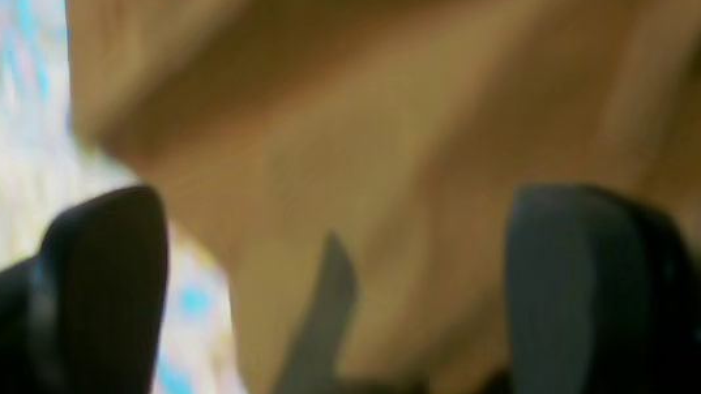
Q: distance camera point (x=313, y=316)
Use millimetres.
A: Approx. 200 millimetres.
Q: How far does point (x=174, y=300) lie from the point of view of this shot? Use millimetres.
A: Approx. 237 millimetres.
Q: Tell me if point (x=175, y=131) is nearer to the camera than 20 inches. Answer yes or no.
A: Yes.
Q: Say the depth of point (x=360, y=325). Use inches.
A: Approx. 7.5 inches.
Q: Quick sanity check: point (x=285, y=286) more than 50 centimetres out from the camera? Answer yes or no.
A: No.
